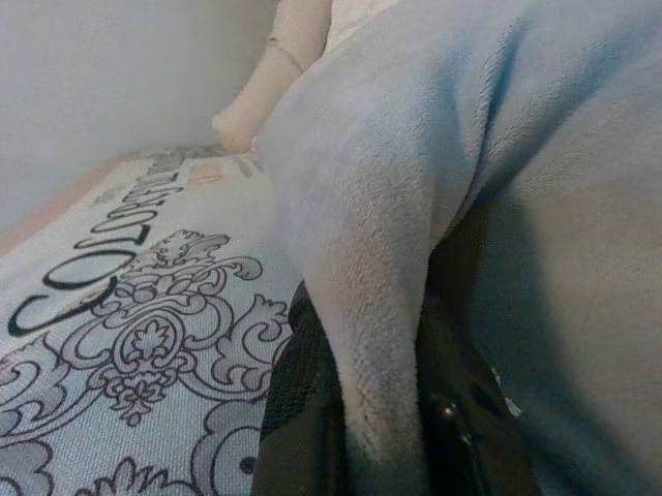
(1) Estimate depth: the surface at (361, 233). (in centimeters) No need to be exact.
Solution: 7
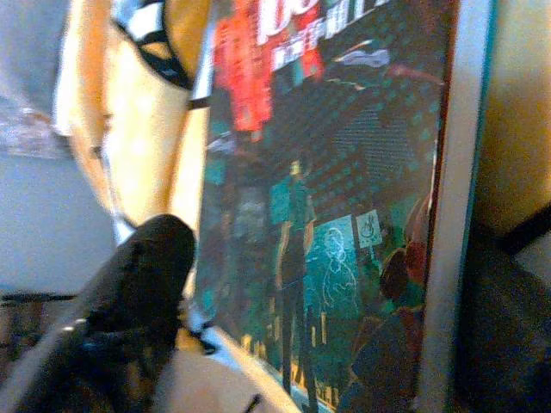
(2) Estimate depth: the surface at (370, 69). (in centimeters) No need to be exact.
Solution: 8
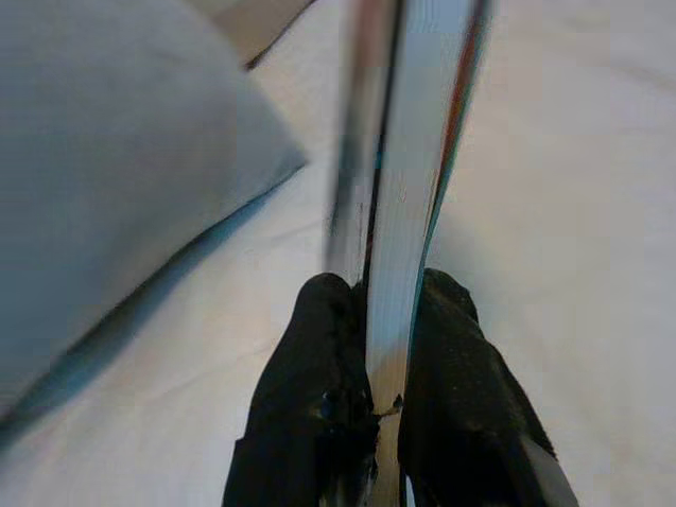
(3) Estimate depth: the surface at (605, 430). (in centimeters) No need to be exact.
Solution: 22
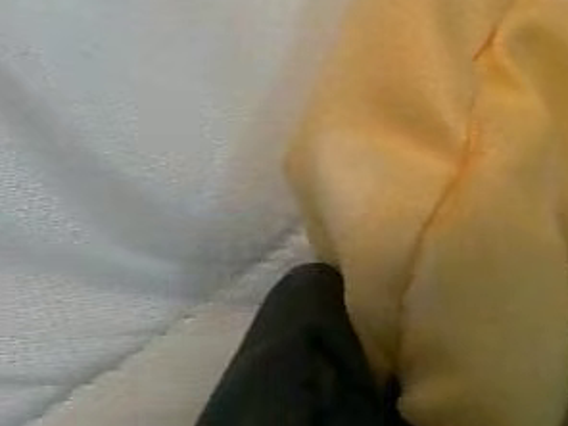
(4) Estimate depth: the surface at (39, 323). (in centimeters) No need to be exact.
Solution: 10
